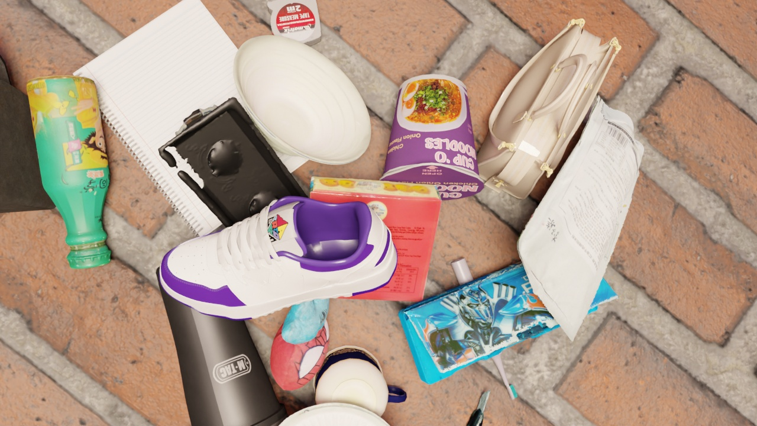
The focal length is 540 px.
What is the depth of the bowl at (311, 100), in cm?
62.5
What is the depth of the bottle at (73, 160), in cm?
60.9
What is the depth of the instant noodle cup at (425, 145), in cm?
63.3
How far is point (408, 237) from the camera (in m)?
0.603
